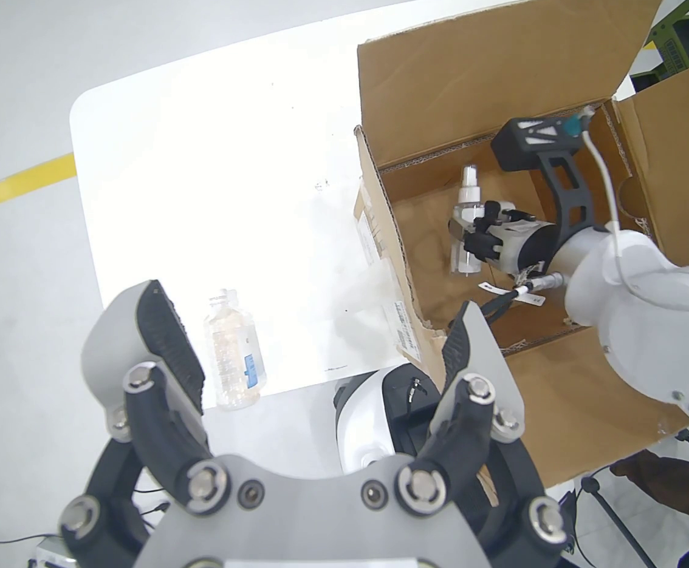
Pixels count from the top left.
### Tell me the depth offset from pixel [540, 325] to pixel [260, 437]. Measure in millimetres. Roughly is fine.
668

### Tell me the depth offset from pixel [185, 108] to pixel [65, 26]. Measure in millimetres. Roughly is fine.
571

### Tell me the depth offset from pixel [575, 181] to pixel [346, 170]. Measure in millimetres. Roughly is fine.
231

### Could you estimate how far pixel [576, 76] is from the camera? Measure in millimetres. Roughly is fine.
295

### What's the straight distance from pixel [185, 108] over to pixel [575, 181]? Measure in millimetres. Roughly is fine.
554

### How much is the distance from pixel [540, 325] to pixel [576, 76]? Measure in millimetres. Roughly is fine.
273

